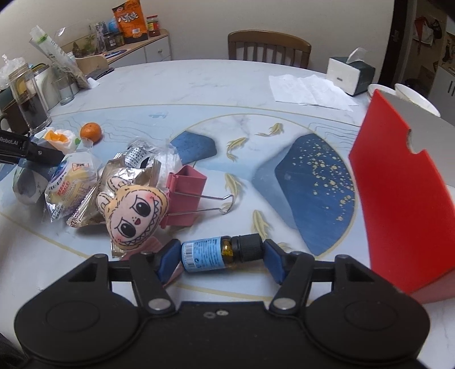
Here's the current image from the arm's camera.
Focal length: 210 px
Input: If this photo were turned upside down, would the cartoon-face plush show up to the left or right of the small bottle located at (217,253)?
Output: right
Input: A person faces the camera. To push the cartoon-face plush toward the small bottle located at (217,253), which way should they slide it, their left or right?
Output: left
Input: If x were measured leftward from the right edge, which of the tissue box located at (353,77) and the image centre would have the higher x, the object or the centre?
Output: the centre
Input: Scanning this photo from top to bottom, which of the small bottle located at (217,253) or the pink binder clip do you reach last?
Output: the small bottle
